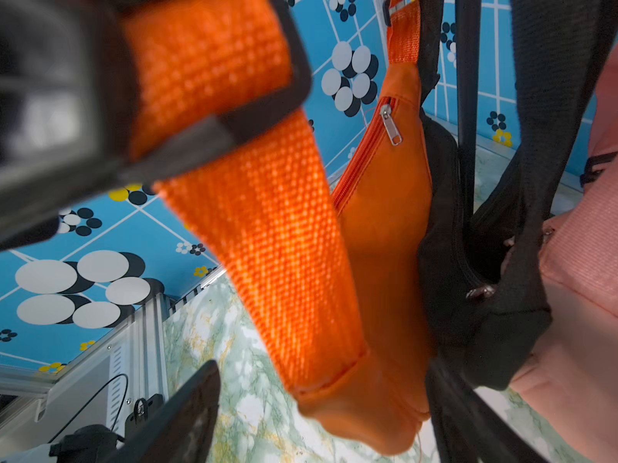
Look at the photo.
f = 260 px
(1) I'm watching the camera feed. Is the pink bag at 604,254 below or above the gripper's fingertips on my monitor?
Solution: Above.
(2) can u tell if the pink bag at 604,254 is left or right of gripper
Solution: Right.
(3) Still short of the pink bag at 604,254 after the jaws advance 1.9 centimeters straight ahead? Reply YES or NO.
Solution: YES.
